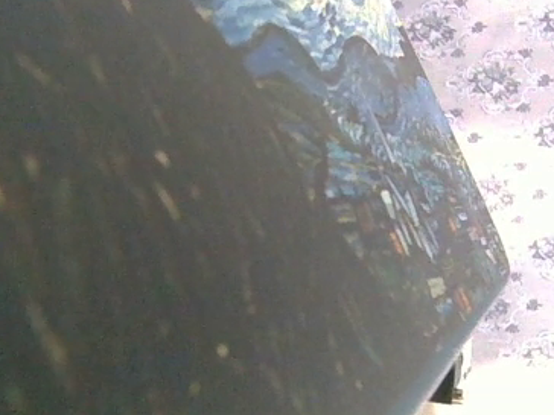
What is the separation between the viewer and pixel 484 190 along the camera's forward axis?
0.66 metres

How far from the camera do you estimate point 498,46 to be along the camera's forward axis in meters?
0.66

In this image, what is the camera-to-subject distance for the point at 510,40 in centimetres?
65.4

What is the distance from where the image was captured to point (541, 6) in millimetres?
645

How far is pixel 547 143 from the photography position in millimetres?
645

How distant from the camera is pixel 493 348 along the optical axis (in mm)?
660

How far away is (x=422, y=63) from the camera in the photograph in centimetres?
67.8

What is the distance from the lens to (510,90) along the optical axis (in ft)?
2.15
